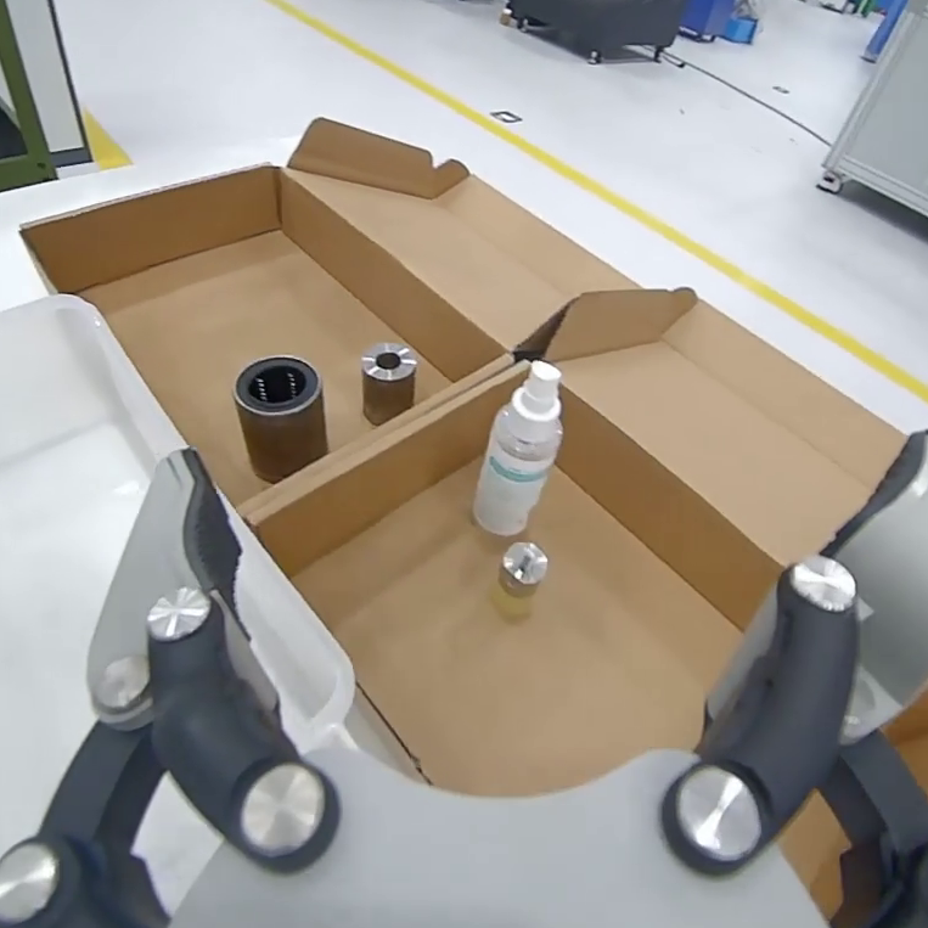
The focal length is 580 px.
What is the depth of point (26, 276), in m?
0.477
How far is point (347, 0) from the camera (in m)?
3.462
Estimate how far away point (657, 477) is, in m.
0.372
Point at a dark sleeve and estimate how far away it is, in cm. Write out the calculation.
Position in the image: (279, 414)
Edges: (241, 427), (324, 408)
Size in the image = √((324 - 241)² + (427 - 408)²) = 85 px
True size ≈ 4.9 cm
Depth = focal length · true size / size in the image = 580 · 4.9 / 85 = 33.4 cm
